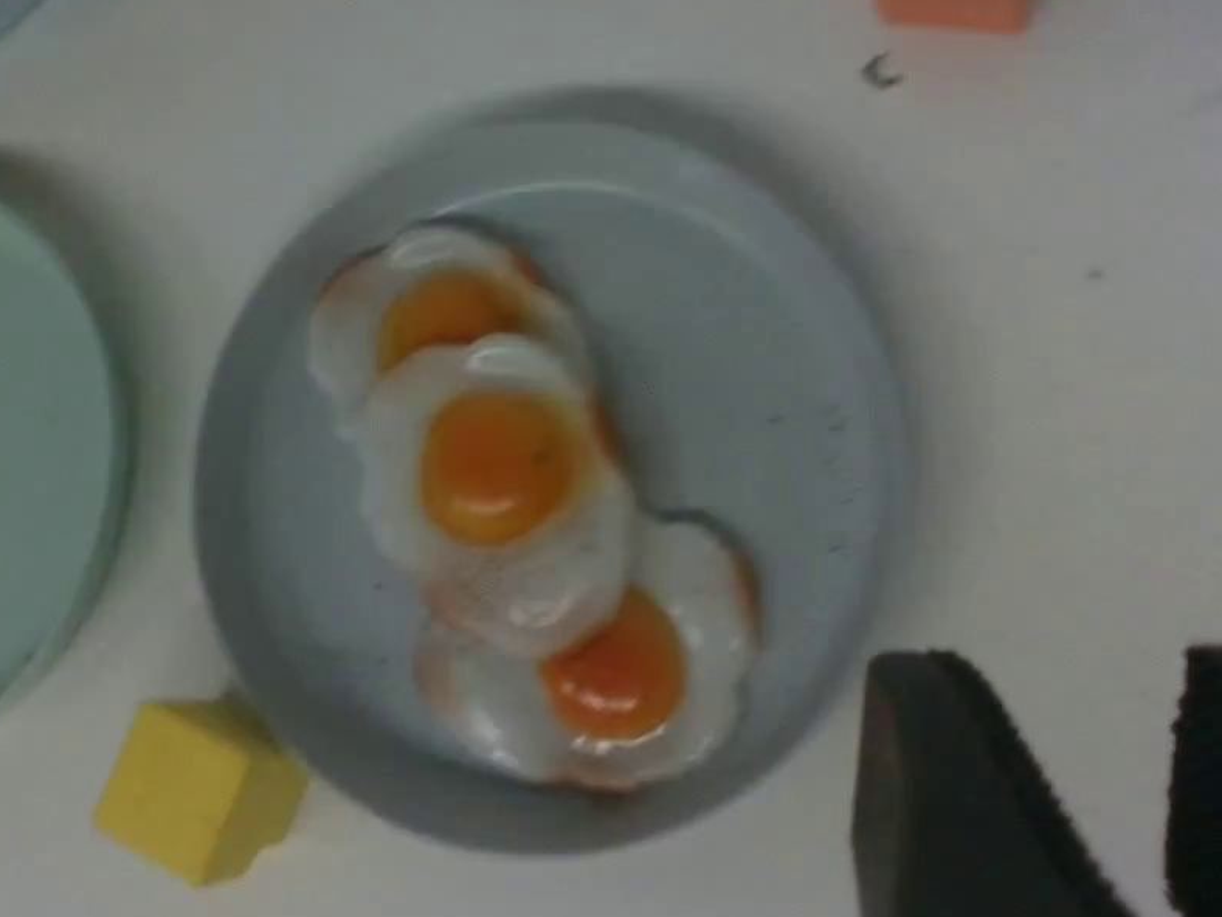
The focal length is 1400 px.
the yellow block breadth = 1.9 inches
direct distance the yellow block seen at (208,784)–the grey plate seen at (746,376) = 6.5 inches
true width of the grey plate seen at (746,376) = 7.2 inches
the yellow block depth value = 13.5 inches
